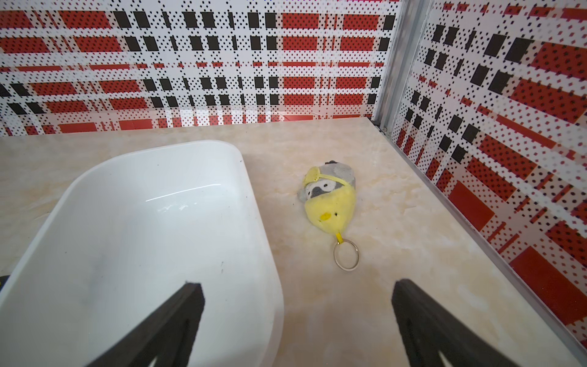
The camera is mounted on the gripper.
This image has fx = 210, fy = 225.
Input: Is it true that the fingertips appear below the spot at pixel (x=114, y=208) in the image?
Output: Yes.
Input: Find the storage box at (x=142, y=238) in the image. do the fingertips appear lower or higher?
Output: The fingertips are lower in the image.
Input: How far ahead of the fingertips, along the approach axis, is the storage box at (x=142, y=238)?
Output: The forward distance from the fingertips along the tool axis to the storage box at (x=142, y=238) is 11.9 centimeters.
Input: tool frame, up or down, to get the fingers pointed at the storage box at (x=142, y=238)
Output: In gripper coordinates, the vertical direction toward the storage box at (x=142, y=238) is down.
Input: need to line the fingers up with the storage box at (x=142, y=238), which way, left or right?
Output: Relative to the end effector, the storage box at (x=142, y=238) falls on the left.
